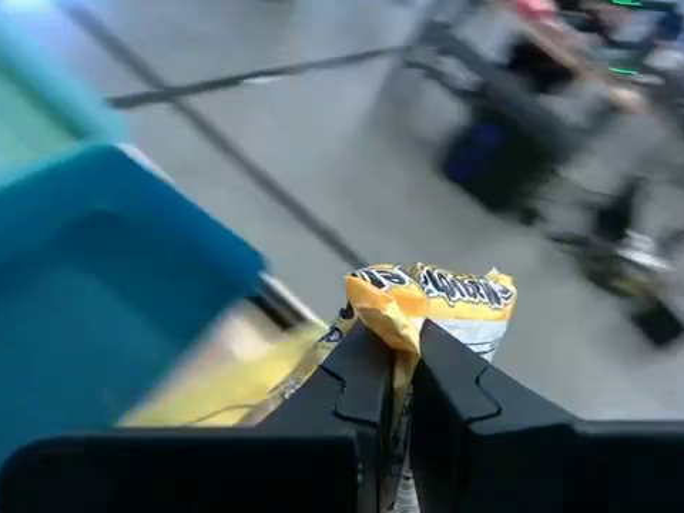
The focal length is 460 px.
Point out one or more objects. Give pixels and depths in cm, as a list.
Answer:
- yellow snack packet (432,305): 10.2 cm

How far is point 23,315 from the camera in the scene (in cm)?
35.8

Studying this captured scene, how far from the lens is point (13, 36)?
503 millimetres

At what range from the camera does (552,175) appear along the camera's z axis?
7.815 ft

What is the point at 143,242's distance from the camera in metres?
0.446

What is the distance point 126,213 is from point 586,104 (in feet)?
9.639

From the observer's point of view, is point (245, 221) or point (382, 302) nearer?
point (382, 302)

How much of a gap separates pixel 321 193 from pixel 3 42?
62.55 inches

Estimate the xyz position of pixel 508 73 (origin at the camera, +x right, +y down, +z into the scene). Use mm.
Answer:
(949, -1046, 2602)

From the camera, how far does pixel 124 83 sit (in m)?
1.929

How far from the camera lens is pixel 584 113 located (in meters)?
2.715

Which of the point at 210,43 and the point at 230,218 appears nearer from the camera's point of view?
the point at 230,218

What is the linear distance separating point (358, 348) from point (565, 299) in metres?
2.665

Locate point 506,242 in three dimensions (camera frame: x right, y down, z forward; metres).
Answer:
(0.917, -0.076, 2.555)

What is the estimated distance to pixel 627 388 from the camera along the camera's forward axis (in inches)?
86.77

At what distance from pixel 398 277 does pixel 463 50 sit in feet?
9.485

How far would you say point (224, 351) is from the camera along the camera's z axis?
41.5 cm

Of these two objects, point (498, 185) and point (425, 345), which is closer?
point (425, 345)
